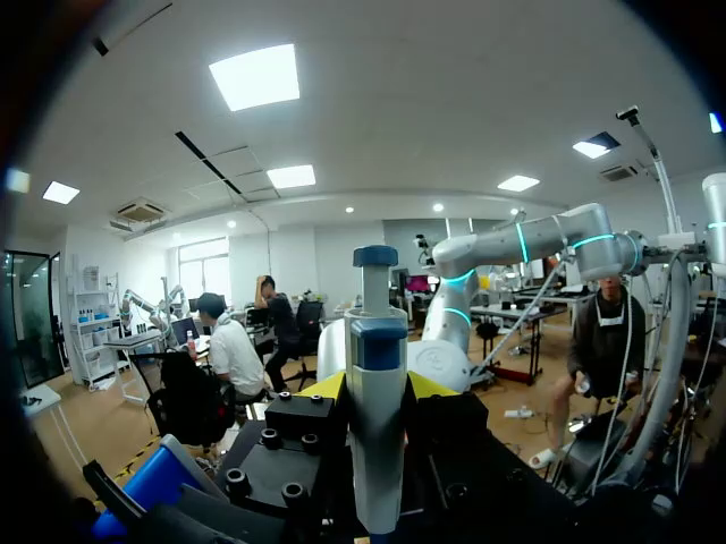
- What's the depth of pixel (x=390, y=98) in this frame? Give it in meters.
- 1.56 metres
- At what distance from the camera does pixel (x=539, y=409) appear? Give it in meters.
- 1.44 metres
- Looking at this photo, what's the depth of pixel (x=334, y=253)? Give it in meters.
- 5.18 metres
- Work out how much farther pixel (x=440, y=153) lies from the camera than pixel (x=378, y=78) does. Give it in meters.
- 1.30 metres
- In this picture, how far from the camera is pixel (x=311, y=117)? Give it in meters.
- 1.71 metres
- Tell me the distance from the viewpoint to pixel (x=212, y=112). Give it in meters.
- 1.22 metres
